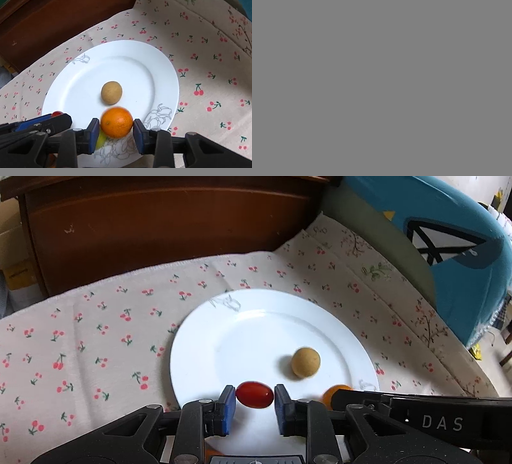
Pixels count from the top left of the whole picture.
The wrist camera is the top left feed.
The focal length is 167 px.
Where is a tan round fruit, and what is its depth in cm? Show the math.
Pixel: (111, 93)
Opposite edges: (100, 93), (122, 93)
Apparent size = 122 - 100 = 22 px
True size ≈ 2.8 cm
Depth = focal length × true size / apparent size = 167 × 2.8 / 22 = 21.3 cm
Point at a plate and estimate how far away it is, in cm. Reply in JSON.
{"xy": [135, 71], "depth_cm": 23.8}
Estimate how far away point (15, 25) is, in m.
0.333
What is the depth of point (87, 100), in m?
0.242
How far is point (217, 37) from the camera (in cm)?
18.8
